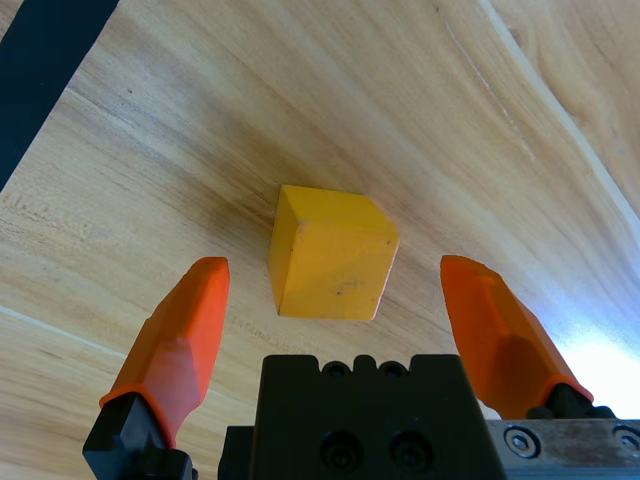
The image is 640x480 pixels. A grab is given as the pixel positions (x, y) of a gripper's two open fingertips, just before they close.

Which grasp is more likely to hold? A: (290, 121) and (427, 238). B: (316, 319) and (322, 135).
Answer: B

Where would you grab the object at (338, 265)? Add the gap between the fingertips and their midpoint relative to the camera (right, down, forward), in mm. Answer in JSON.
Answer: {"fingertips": [[269, 307], [379, 158]], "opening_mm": 81, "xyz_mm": [1, -4, 166]}

